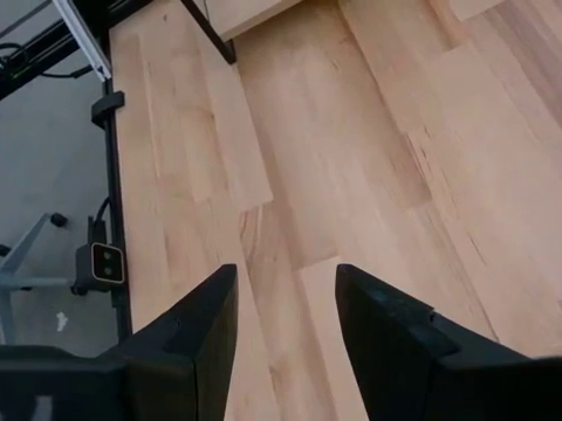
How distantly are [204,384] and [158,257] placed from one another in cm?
38.5

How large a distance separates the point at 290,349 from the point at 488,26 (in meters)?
0.358

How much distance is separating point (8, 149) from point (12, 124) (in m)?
0.171

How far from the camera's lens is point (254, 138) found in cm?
43.3

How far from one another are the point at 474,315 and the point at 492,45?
25.1 centimetres

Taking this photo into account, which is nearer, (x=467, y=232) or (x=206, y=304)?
(x=206, y=304)

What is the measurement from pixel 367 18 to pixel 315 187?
207 mm

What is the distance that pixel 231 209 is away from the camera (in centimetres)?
41.3

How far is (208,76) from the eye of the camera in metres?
0.493

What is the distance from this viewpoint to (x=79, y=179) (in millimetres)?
1747

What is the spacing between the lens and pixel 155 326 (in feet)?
0.221

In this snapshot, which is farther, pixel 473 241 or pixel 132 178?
pixel 132 178

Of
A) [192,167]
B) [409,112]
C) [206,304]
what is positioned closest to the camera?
[206,304]

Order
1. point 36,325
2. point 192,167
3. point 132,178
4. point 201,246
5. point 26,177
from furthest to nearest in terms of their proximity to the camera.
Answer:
point 26,177
point 36,325
point 132,178
point 192,167
point 201,246

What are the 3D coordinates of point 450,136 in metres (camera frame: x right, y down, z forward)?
(0.153, -0.067, 0.356)

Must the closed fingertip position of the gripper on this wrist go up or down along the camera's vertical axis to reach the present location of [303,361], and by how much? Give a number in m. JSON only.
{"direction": "down", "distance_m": 0.114}

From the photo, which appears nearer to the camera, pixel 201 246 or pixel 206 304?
pixel 206 304

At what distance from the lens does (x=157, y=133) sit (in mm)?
494

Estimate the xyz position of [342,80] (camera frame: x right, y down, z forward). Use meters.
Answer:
(0.066, -0.141, 0.417)

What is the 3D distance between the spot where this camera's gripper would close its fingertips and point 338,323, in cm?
24.4

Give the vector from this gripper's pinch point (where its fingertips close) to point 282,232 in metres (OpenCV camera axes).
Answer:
(-0.002, 0.002, 0.273)

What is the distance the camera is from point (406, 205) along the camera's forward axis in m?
0.349

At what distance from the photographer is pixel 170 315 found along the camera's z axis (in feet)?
0.235

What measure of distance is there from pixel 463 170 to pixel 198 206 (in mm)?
270

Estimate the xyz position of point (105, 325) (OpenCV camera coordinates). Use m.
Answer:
(-0.680, 0.447, 1.422)

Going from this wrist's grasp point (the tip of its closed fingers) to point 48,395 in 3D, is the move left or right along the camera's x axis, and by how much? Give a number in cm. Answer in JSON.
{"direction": "left", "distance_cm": 2.5}

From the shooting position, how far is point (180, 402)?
0.168ft
